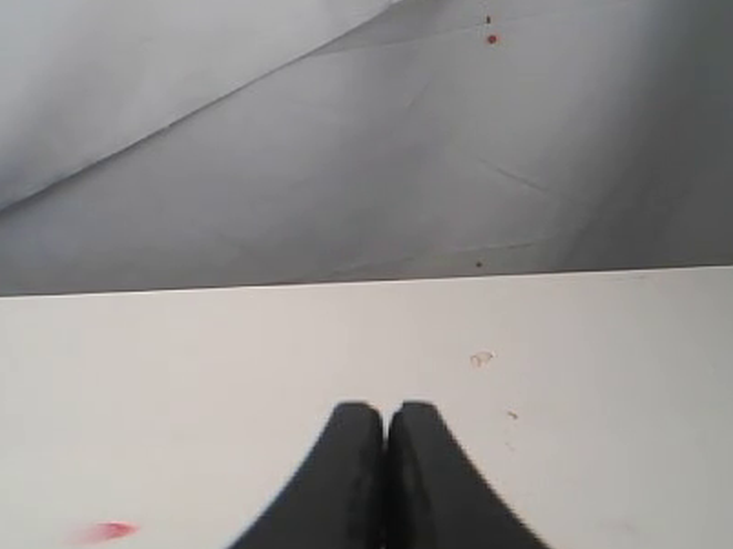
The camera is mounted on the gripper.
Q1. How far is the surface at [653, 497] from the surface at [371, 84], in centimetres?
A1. That's roughly 58.3 cm.

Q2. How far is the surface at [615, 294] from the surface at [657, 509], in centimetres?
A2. That's roughly 24.3 cm.

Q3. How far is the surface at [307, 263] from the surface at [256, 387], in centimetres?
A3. That's roughly 45.3 cm.

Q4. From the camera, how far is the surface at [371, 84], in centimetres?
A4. Approximately 93.4 cm.

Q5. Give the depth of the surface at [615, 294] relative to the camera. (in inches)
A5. Around 26.4 in.

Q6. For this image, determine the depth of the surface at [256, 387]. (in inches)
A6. I'd estimate 22.8 in.

